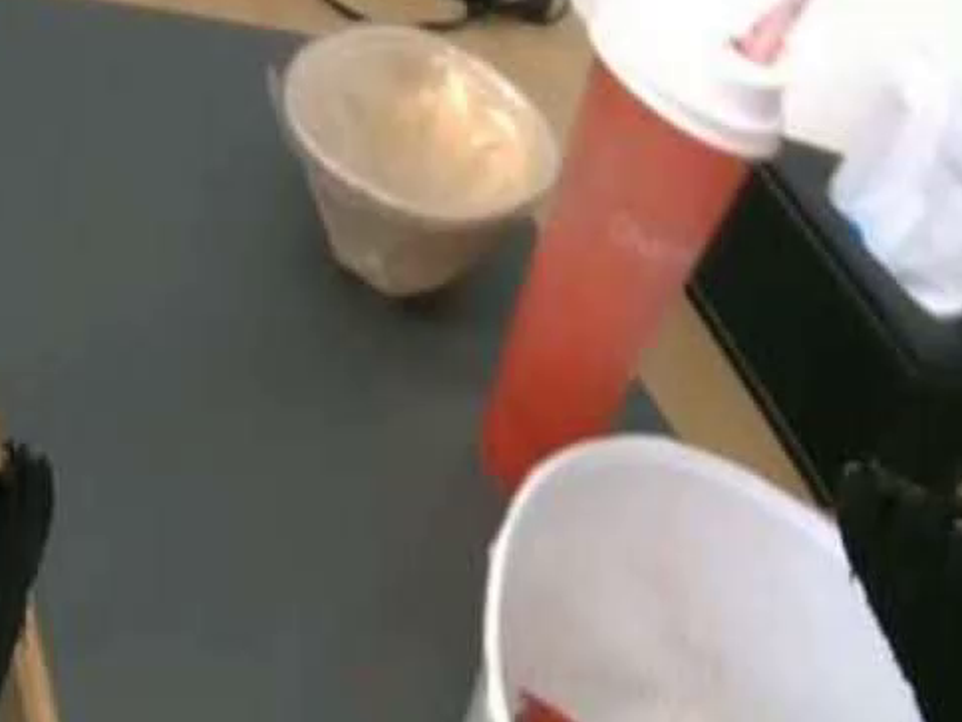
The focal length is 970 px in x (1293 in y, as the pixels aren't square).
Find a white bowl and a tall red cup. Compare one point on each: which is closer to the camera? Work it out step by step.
White bowl: pixel (420, 146), depth ≈ 63.2 cm
Tall red cup: pixel (660, 156), depth ≈ 39.9 cm
Comparison: 39.9 < 63.2
Closer to the camera: tall red cup
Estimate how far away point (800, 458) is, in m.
0.640
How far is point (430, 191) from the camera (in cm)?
62.3
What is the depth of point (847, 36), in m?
0.792
